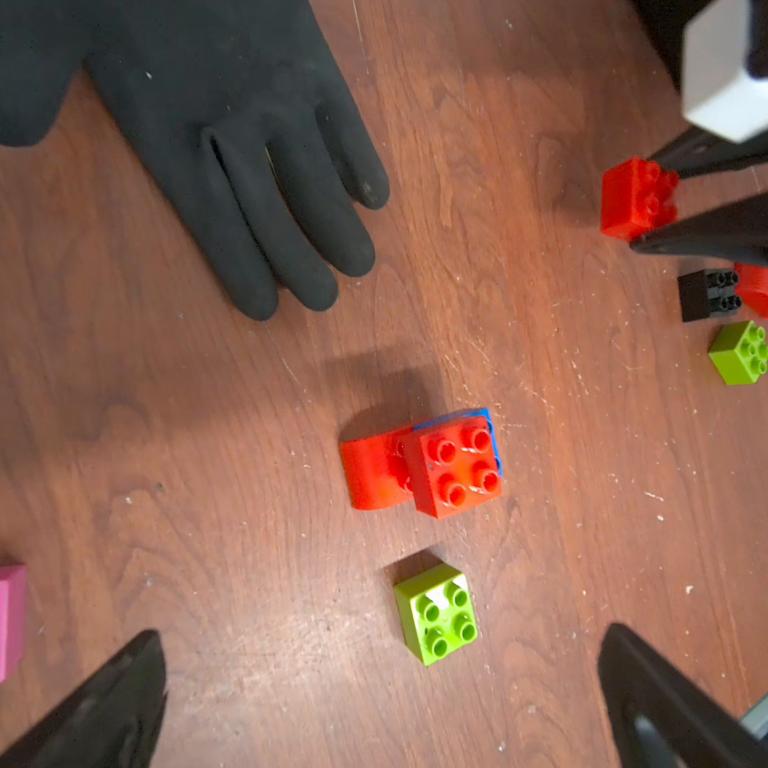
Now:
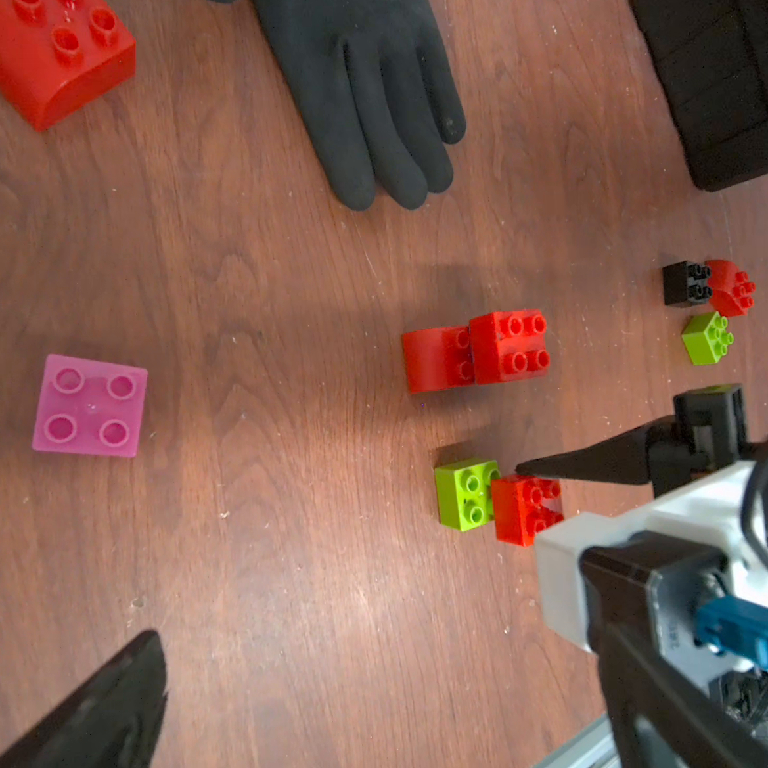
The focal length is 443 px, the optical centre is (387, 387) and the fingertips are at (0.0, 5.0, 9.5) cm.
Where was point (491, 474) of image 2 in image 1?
[456, 596]
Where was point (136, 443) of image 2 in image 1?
[4, 664]
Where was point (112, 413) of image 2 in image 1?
out of view
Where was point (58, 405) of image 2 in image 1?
out of view
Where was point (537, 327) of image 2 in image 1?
[478, 444]
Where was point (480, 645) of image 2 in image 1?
out of view
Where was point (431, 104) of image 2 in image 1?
[341, 172]
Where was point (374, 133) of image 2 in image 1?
[262, 234]
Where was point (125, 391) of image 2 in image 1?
out of view
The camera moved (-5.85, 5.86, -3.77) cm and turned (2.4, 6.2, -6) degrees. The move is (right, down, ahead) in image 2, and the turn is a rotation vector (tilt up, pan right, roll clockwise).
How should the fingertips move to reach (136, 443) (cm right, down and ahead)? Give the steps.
Same point in image 1: (4, 664)
Lens distortion: small
Corrected for the turn = (4, 664) rotated by (-2.4, -6.2, 6) degrees = (-135, 674)
Shift in x = -135 - 136 = -271 px
Pixels from centre = -135 - 387 = -522 px
Depth = (focal length · move right - pixels from centre · move ahead) / shift = (443 · (-5.85) - (-522) · (-3.77)) / (-271) = (-2591.55 - 1967.94) / (-271) = -4559.49 / (-271) = 16.8 cm
Right of the camera = (x - centre x) · depth / focal length = (136 - 387) · 16.8 / 443 = -9.5 cm
Down from the camera = (y - centre y) · depth / focal length = (443 - 387) · 16.8 / 443 = 2.1 cm
Offset = (right, down, depth) - fingertips = (-9.5, 2.1, 16.8) - (0.0, 5.0, 9.5) = (-9.5, -2.9, 7.3) cm
Between the fingers? no
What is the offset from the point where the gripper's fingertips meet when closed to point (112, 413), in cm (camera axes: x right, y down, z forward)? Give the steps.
Same point in image 1: out of view, so can't triangulate
Estimated depth ≈ 16.4 cm
Right of the camera = (x - centre x) · depth / focal length = (112 - 387) · 16.4 / 443 = -10.2 cm
Down from the camera = (y - centre y) · depth / focal length = (413 - 387) · 16.4 / 443 = 1.0 cm
Offset = (right, down, depth) - fingertips = (-10.2, 1.0, 16.4) - (0.0, 5.0, 9.5) = (-10.2, -4.0, 6.9) cm
Between the fingers? no
